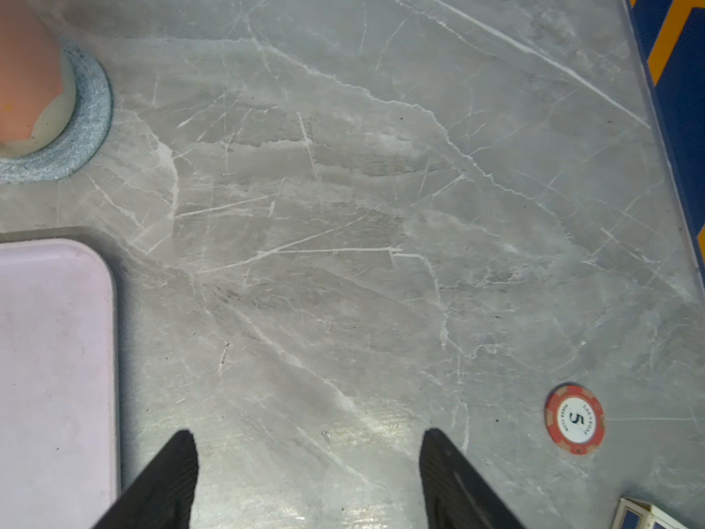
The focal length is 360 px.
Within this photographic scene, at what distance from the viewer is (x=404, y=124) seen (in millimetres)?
269

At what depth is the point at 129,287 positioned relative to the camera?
0.215m

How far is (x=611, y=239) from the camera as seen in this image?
0.940 feet

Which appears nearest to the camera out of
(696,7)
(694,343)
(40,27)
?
(40,27)

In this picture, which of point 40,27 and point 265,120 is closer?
point 40,27

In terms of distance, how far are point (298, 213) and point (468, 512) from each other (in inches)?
7.71

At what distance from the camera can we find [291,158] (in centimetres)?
24.8

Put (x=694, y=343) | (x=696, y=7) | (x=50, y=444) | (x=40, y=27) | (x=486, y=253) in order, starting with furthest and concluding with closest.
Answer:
(x=696, y=7)
(x=694, y=343)
(x=486, y=253)
(x=50, y=444)
(x=40, y=27)

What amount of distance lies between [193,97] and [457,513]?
0.265m

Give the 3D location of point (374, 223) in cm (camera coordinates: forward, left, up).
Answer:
(25.3, -1.4, 2.8)

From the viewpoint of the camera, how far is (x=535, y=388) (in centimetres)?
25.9

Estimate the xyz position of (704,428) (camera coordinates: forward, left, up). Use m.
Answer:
(0.278, -0.233, -0.101)

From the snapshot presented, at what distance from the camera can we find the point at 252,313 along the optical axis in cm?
22.8

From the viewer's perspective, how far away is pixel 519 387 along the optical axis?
257 mm

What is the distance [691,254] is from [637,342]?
8.3cm

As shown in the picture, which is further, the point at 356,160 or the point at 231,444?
the point at 356,160

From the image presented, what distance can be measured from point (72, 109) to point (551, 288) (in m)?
0.344

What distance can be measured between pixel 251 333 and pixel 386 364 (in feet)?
0.296

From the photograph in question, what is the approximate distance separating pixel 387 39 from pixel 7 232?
0.978 ft

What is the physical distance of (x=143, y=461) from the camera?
205 millimetres

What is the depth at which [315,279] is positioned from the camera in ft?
0.786

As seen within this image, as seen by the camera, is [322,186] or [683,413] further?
[683,413]

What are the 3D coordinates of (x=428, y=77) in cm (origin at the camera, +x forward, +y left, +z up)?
(27.8, -5.7, 13.6)
